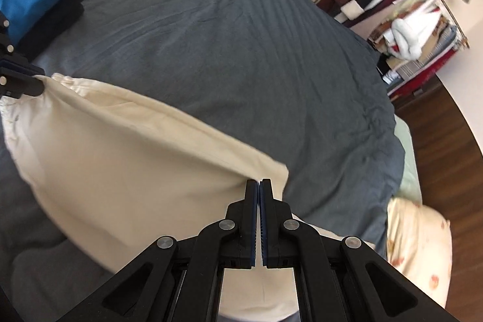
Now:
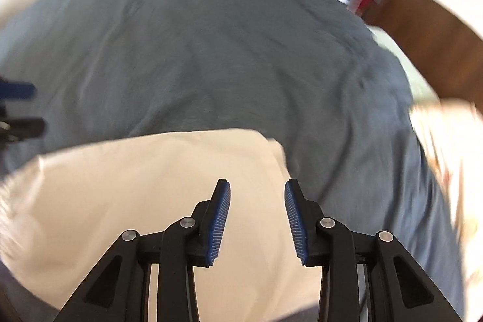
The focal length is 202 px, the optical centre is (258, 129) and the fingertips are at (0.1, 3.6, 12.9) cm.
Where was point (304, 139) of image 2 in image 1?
[304, 175]
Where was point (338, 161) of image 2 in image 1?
[319, 203]
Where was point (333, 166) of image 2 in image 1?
[315, 205]
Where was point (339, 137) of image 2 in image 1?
[328, 187]
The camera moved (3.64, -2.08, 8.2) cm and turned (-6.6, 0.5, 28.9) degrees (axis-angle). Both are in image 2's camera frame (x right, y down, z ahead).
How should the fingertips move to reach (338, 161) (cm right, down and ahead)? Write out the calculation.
Same point in image 1: (319, 203)
Lens distortion: small
Corrected for the turn = (319, 203) rotated by (6.6, -0.5, -28.9) degrees = (337, 142)
Shift in y = 142 - 161 = -19 px
Pixels from centre = 142 - 129 = 13 px
Depth = (focal length * move down - pixels from centre * move ahead) / shift = (202 * (-2.08) - 13 * 8.2) / (-19) = (-420.16 - 106.6) / (-19) = -526.76 / (-19) = 27.7 cm
Right of the camera ~ 11.8 cm
Down from the camera ~ 4.6 cm
From the fingertips = (right, down, depth) - fingertips = (11.8, 4.6, 27.7) - (0.1, 3.6, 12.9) = (11.7, 1.0, 14.8) cm
Is that point where the fingertips would close? no
